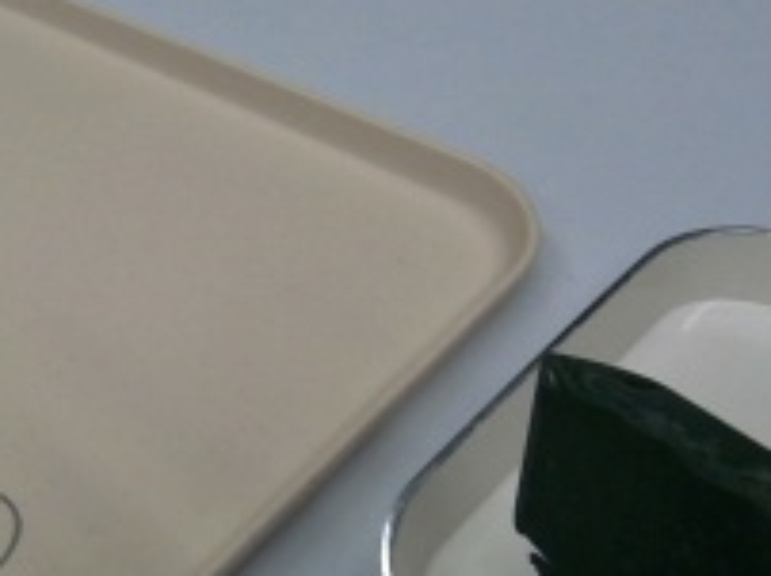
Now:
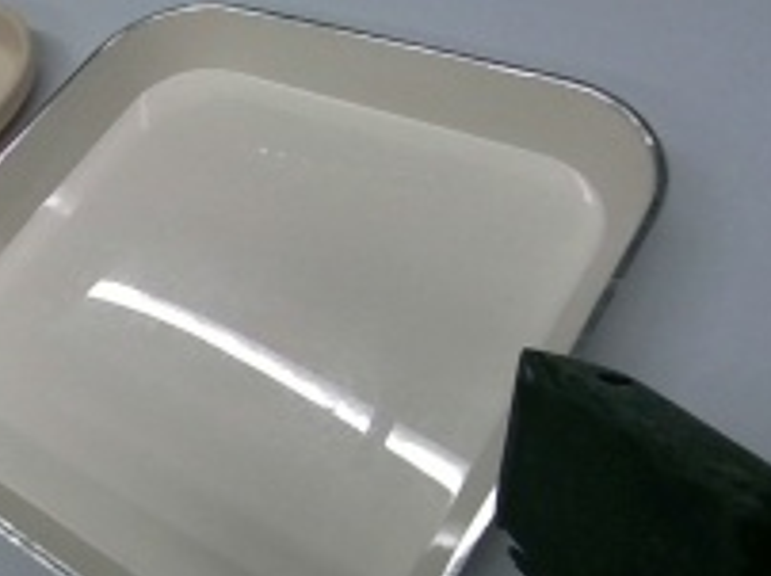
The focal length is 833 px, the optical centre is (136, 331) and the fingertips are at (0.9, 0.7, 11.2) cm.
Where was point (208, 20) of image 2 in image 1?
out of view
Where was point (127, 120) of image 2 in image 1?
[650, 343]
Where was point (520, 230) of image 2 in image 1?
out of view
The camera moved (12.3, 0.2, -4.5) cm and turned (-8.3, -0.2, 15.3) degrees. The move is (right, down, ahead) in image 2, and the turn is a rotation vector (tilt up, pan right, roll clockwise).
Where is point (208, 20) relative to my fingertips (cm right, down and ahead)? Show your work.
In image 1: out of view, so can't triangulate
Estimated depth ≈ 23.6 cm
Right of the camera = (x - centre x) * depth / focal length = (208 - 136) * 23.6 / 833 = 2.0 cm
Down from the camera = (y - centre y) * depth / focal length = (20 - 331) * 23.6 / 833 = -8.8 cm
Offset = (right, down, depth) - fingertips = (2.0, -8.8, 23.6) - (0.9, 0.7, 11.2) = (1.1, -9.5, 12.4) cm
Between the fingers? no
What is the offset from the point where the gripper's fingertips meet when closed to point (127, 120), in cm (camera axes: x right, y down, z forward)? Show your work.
In image 1: (650, 343)
Lens distortion: small
With the camera's turn undone = (650, 343) rotated by (8.3, 0.2, -15.3) degrees = (633, 83)
Shift in x = 633 - 127 = 506 px
Pixels from centre = 633 - 136 = 497 px
Depth = (focal length * move right - pixels from centre * move ahead) / shift = (833 * 12.3 - 497 * (-4.5)) / 506 = (10245.9 - (-2236.5)) / 506 = 12482.4 / 506 = 24.7 cm
Right of the camera = (x - centre x) * depth / focal length = (127 - 136) * 24.7 / 833 = -0.3 cm
Down from the camera = (y - centre y) * depth / focal length = (120 - 331) * 24.7 / 833 = -6.3 cm
Offset = (right, down, depth) - fingertips = (-0.3, -6.3, 24.7) - (0.9, 0.7, 11.2) = (-1.2, -7.0, 13.5) cm
Between the fingers? no
